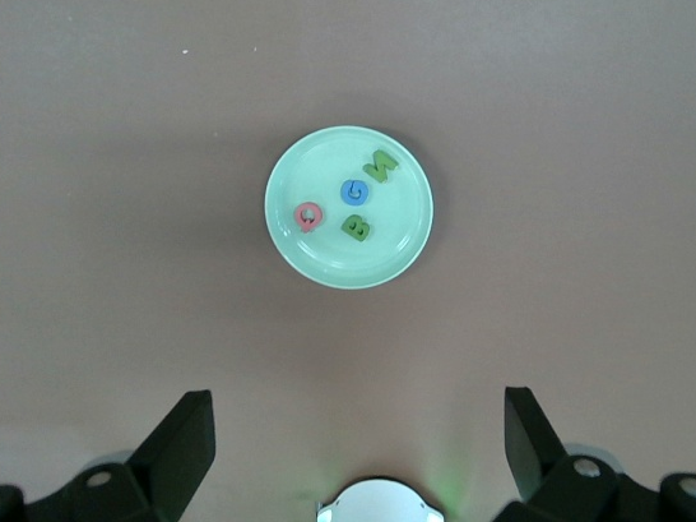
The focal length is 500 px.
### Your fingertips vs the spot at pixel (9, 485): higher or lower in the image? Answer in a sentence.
The fingertips are higher in the image.

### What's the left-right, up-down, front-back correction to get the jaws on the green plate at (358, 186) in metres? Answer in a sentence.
0.024 m to the left, 0.046 m up and 0.439 m forward to get there.

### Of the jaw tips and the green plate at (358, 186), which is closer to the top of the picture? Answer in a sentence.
The green plate at (358, 186) is nearer the top of the picture than the jaw tips.

